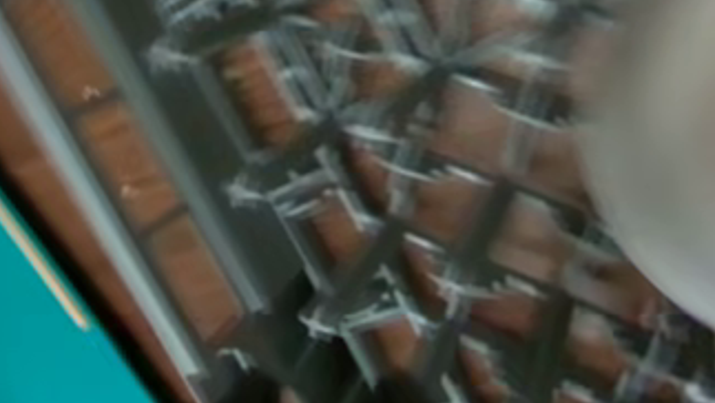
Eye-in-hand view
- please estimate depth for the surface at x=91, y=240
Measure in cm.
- 41.2 centimeters
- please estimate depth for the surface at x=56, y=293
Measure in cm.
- 42.9 centimeters
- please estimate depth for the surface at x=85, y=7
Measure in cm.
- 27.2 centimeters
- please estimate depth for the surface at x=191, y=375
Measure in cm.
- 27.1 centimeters
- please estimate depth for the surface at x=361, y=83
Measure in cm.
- 29.3 centimeters
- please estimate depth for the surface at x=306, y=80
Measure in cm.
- 30.1 centimeters
